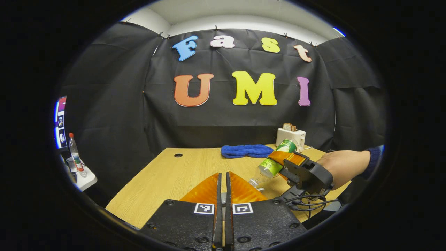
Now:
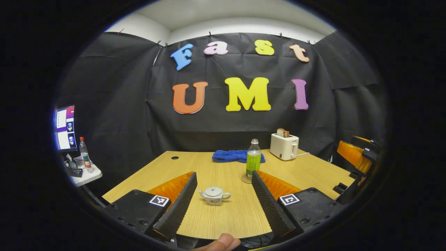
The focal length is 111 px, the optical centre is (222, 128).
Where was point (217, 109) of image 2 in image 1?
[224, 102]
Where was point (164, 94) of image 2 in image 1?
[164, 85]
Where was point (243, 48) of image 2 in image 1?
[249, 44]
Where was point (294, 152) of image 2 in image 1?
[301, 146]
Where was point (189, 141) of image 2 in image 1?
[192, 136]
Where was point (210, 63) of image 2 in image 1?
[217, 55]
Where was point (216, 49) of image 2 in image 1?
[223, 42]
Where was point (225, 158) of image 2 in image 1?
[236, 153]
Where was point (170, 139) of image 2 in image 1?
[169, 134]
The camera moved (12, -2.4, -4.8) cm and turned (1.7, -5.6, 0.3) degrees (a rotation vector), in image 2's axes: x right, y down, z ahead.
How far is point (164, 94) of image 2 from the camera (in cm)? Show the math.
Match in image 1: (164, 85)
Lens distortion: too large to triangulate
Depth by eye ≈ 82.9 cm
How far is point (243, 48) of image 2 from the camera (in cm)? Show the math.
Match in image 1: (249, 44)
Lens distortion: too large to triangulate
Depth by eye ≈ 75.4 cm
